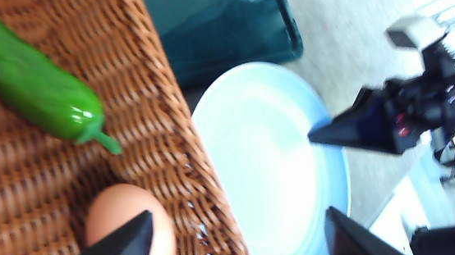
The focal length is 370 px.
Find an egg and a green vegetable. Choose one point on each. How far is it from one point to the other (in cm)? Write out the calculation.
Egg: pixel (120, 202), depth ≈ 20.4 cm
Green vegetable: pixel (17, 73), depth ≈ 18.6 cm
Difference in the image plane ≈ 8.1 cm
Depth difference = 20.4 − 18.6 = 1.8 cm
Straight-line distance = √(difference in the image plane² + depth difference²) = √(8.1² + 1.8²) = 8.3 cm
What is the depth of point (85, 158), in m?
0.226
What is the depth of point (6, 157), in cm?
19.7
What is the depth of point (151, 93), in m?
0.220
